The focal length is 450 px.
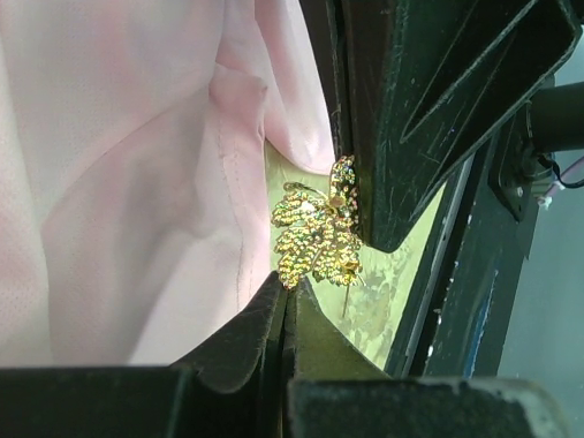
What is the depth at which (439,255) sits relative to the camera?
0.34 meters

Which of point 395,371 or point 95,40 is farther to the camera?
point 395,371

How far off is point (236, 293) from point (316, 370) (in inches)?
5.19

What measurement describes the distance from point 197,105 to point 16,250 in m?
0.08

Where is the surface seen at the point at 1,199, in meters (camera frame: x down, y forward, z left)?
(-0.005, 0.123, 0.078)

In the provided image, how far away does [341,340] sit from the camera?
0.09 metres

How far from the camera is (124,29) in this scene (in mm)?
160

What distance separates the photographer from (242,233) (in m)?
0.20

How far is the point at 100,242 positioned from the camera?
0.16m

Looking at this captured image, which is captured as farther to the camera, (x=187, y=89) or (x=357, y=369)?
(x=187, y=89)

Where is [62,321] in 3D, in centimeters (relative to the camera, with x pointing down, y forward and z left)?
(3.4, 15.2, 7.6)

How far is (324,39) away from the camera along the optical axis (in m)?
0.11

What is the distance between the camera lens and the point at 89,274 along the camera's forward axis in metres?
0.16

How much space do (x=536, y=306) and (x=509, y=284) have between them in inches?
3.11

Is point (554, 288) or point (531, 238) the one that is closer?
point (531, 238)

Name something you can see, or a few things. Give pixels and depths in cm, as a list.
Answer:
- brooch [317, 238]: 12.7 cm
- shirt [89, 136]: 15.7 cm

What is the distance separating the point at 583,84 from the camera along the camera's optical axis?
38.7 cm
